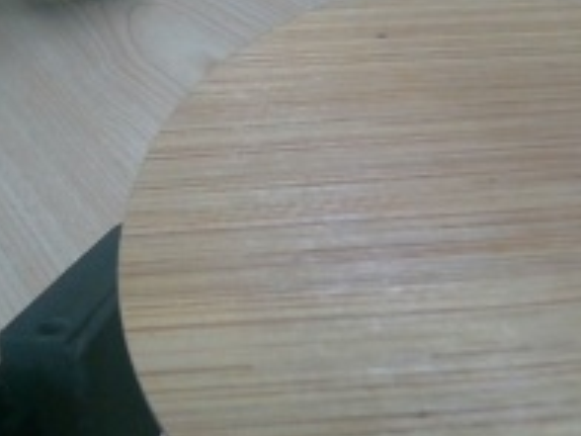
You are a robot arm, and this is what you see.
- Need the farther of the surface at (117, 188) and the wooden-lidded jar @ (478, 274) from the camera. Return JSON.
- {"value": "surface at (117, 188)"}
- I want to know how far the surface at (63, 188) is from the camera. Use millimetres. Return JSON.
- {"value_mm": 177}
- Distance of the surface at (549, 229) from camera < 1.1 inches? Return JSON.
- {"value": false}
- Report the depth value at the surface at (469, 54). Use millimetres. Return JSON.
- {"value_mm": 80}
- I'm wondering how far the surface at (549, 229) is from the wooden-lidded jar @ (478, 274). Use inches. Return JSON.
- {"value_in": 0.4}
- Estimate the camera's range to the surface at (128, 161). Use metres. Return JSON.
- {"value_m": 0.180}
